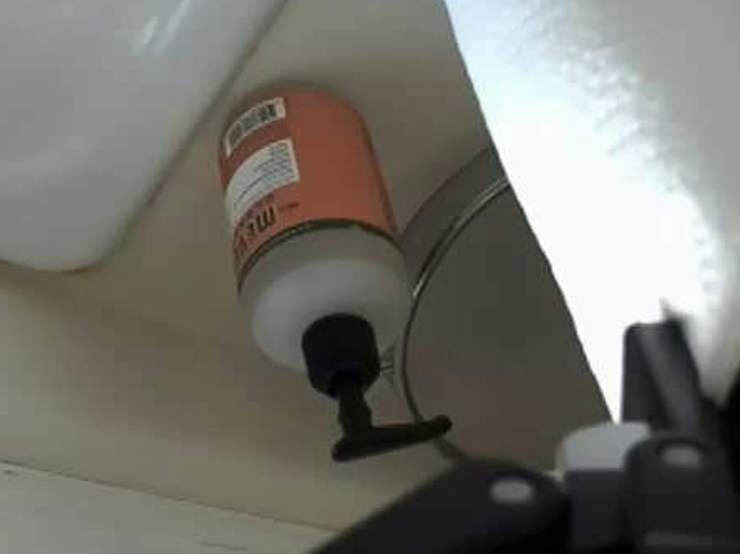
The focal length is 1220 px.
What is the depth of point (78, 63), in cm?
48.2
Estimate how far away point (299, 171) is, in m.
0.47
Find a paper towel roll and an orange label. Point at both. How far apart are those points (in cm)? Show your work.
Paper towel roll: at (735, 191), depth ≈ 15.9 cm
Orange label: at (294, 153), depth ≈ 47.7 cm
Offset across the image ≈ 10.9 cm
Depth offset = 47.7 − 15.9 = 31.8 cm
Total distance = √(offset across the image² + depth offset²) = √(10.9² + 31.8²) = 33.6 cm
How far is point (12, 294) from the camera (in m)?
0.54
